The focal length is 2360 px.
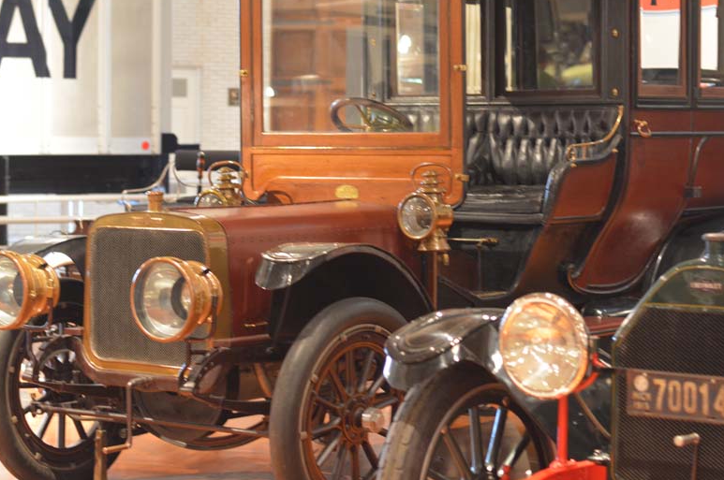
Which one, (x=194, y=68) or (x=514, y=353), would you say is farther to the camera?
(x=194, y=68)

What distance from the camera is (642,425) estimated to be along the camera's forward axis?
5448 millimetres

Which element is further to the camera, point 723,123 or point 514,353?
point 723,123

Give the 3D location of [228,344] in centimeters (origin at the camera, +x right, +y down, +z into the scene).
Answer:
(-42, 33, 738)

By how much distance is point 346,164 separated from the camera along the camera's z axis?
910 cm

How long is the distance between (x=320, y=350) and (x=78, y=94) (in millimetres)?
13888

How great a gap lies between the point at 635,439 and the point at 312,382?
1868mm

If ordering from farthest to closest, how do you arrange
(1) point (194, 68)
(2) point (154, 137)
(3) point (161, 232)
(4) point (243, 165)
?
(1) point (194, 68), (2) point (154, 137), (4) point (243, 165), (3) point (161, 232)

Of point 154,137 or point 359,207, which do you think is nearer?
point 359,207

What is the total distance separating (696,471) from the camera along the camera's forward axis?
5254 mm

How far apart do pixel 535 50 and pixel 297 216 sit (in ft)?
8.93

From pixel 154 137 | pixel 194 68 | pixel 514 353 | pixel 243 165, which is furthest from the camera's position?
pixel 194 68

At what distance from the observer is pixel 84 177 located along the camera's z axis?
21.0 meters

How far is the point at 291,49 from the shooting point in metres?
9.23

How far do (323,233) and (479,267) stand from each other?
1.36 meters

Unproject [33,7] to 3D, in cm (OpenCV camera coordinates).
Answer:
(-283, -201, 2031)

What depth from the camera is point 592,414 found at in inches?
221

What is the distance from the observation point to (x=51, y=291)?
7918 mm

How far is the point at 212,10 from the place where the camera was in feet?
100

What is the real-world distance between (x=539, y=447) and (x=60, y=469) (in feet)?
9.35

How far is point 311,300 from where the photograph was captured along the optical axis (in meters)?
7.95

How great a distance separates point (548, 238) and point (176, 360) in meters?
2.16

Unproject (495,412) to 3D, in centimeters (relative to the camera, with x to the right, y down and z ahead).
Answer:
(34, 44, 596)
